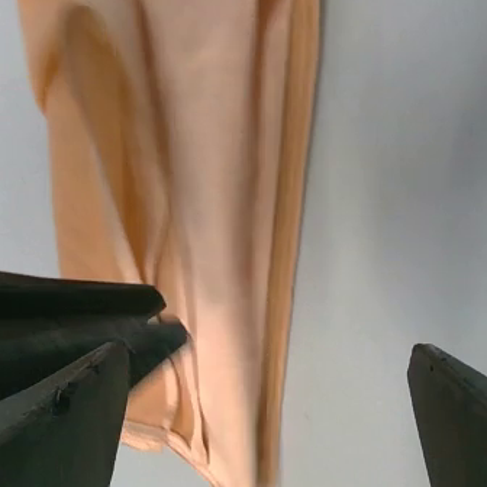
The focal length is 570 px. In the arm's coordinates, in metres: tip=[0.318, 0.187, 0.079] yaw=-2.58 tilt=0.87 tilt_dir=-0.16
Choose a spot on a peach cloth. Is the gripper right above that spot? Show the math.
Peach cloth: at (171, 45)
Spot straight below the gripper: (412, 266)
Error right in the image ~ -0.080 m
Error up in the image ~ 0.074 m
Image right, in the arm's axes = (cos(yaw), sin(yaw)) = (cos(-2.58), sin(-2.58)) = (-0.846, -0.533)
Image up, in the arm's axes = (-sin(yaw), cos(yaw)) = (0.533, -0.846)
Move = error right * image right + error up * image up = -0.080 * (-0.846, -0.533) + 0.074 * (0.533, -0.846) = (0.107, -0.020) m
New position = tip + move = (0.318, 0.187) + (0.107, -0.020) = (0.425, 0.167) m
Length of the move = sqrt(0.107**2 + (-0.020)**2) = 0.109 m
Lined up (within 0.02 m)? 0.109 >= 0.02, so no
